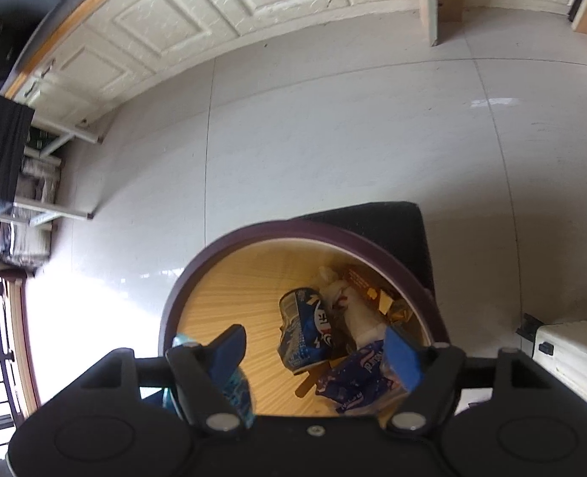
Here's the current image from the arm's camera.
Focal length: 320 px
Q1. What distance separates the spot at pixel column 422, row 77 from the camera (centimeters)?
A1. 67.8 cm

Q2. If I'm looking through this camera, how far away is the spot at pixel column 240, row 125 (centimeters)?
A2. 85.5 cm

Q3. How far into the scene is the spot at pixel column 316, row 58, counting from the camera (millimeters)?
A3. 793 mm

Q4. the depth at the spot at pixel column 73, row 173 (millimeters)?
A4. 1199 mm

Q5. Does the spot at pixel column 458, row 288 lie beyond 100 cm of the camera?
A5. no

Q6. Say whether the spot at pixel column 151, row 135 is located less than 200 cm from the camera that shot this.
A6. yes

